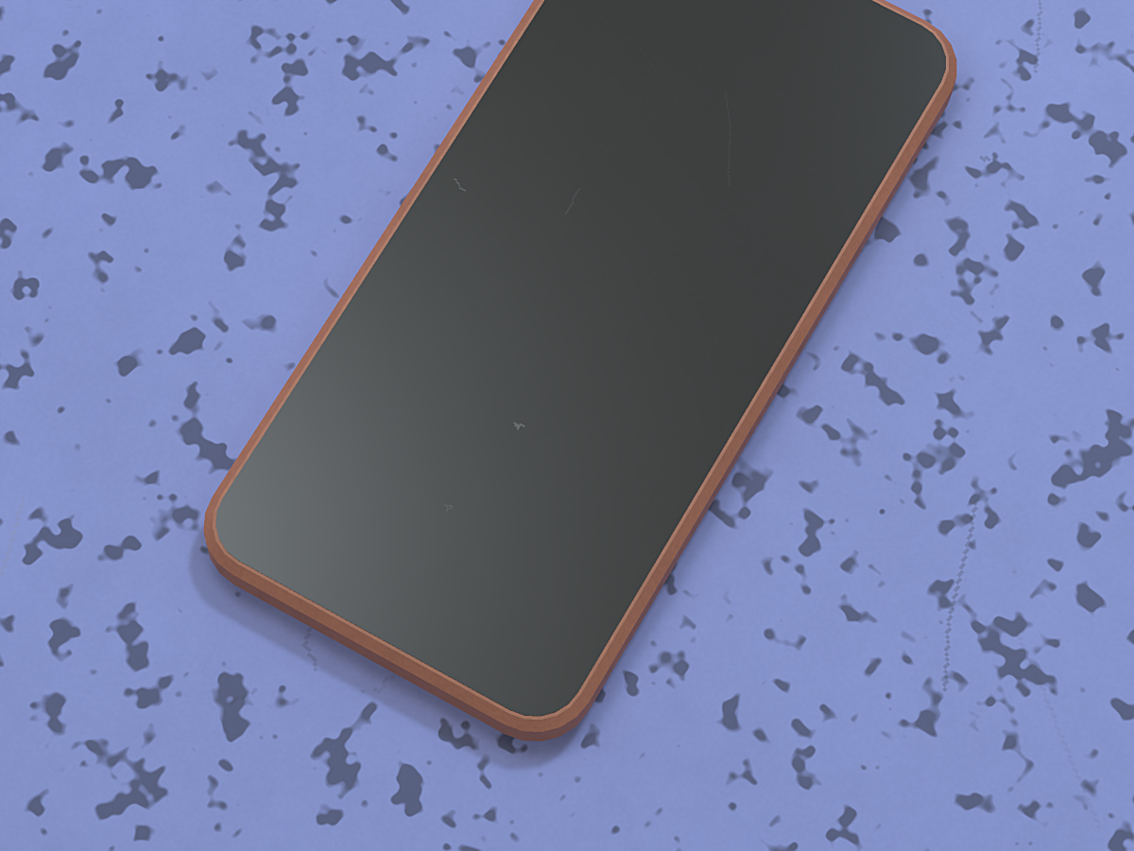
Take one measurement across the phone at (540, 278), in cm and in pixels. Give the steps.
True span ≈ 6.9 cm
Endpoints: (405, 199), (765, 412)
Span in pixels = √((765 − 405)² + (412 − 199)²) = 418 px
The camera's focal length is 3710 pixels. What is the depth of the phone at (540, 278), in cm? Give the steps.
Distance = focal length × true span / span in pixels = 3710 × 6.9 / 418 = 61.2 cm
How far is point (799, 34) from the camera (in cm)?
61.9
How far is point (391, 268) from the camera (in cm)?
60.2
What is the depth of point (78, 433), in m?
0.599
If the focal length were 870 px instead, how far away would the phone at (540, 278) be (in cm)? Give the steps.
Distance = focal length × true span / span in pixels = 870 × 6.9 / 418 = 14.4 cm
